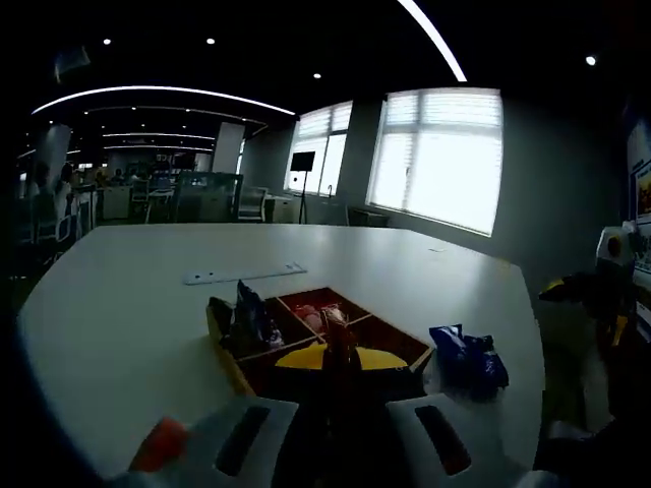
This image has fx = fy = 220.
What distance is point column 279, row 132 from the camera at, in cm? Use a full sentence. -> Point column 279, row 132 appears at a camera distance of 456.5 cm.
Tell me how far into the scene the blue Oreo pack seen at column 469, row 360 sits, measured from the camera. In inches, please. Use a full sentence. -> In this image, the depth of the blue Oreo pack seen at column 469, row 360 is roughly 8.1 in.
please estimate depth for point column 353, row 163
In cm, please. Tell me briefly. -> Point column 353, row 163 is at a depth of 306.5 cm.
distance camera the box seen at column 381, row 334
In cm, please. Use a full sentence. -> Looking through the camera, the box seen at column 381, row 334 is about 27.1 cm away.
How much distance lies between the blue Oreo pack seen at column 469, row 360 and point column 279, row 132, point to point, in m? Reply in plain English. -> Straight-line distance, the blue Oreo pack seen at column 469, row 360 to point column 279, row 132: 5.507 m.
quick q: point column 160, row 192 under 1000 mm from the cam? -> no
